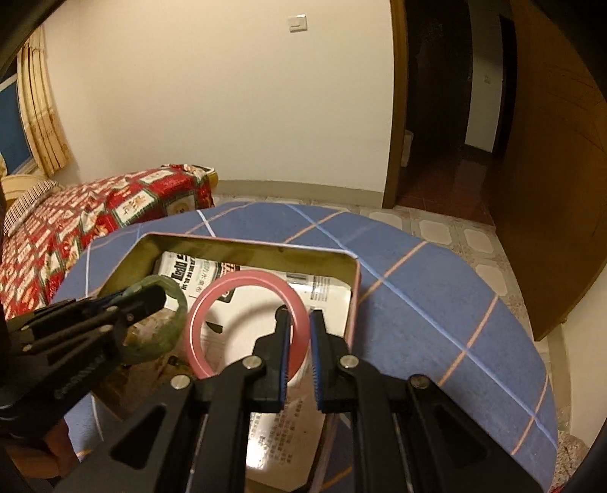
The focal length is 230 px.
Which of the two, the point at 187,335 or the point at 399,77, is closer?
the point at 187,335

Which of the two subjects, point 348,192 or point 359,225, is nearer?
point 359,225

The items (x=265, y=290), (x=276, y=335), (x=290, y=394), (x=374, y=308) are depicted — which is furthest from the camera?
(x=265, y=290)

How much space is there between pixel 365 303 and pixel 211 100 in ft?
4.602

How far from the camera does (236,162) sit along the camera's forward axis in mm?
1338

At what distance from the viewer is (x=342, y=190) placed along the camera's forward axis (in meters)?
1.301

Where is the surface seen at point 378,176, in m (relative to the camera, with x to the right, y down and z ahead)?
(0.453, -0.456, 1.179)

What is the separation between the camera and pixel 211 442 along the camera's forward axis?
40 millimetres

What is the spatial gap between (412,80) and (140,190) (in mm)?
2662

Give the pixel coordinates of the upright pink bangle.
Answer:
(242,322)

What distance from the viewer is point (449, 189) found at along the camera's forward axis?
1448 millimetres

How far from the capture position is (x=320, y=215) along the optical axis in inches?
9.59

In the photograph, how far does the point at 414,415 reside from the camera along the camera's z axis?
50 mm

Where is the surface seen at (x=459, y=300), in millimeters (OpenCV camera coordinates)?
(130, 33, 151)

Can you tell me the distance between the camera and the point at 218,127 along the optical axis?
1.175 metres

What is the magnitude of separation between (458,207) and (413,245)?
58.68 inches

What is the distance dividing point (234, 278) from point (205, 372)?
0.062 metres

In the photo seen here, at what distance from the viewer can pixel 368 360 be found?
0.457 feet
